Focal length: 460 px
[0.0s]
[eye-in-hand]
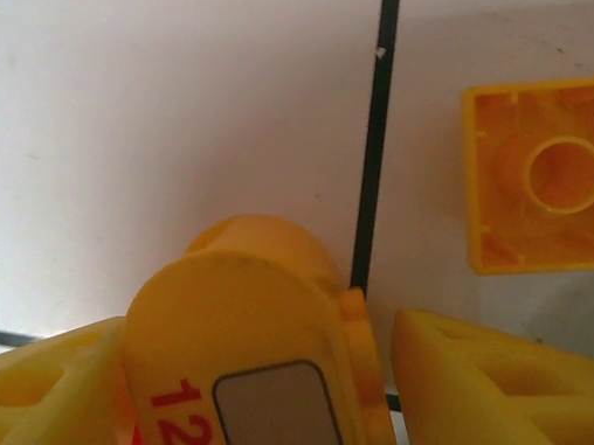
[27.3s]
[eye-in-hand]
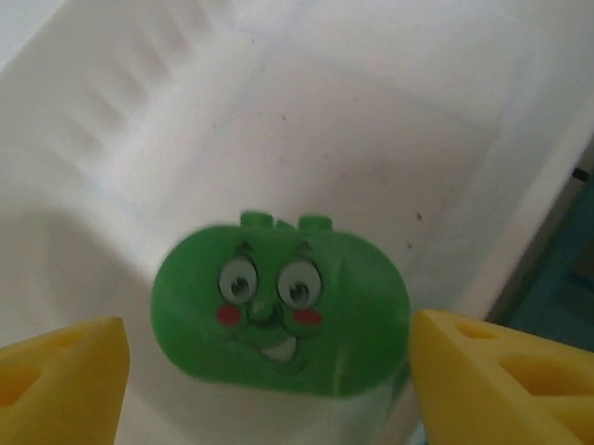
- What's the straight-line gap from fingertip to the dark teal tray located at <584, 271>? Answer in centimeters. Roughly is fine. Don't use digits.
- Thirteen centimetres.
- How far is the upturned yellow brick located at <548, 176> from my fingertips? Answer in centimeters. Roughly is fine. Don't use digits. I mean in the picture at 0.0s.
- Six centimetres.
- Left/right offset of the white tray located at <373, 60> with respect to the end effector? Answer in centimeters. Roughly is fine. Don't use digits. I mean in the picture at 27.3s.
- Right: five centimetres.
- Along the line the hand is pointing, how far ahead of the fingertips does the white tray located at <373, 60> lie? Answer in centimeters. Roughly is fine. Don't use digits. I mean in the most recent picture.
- Fourteen centimetres.
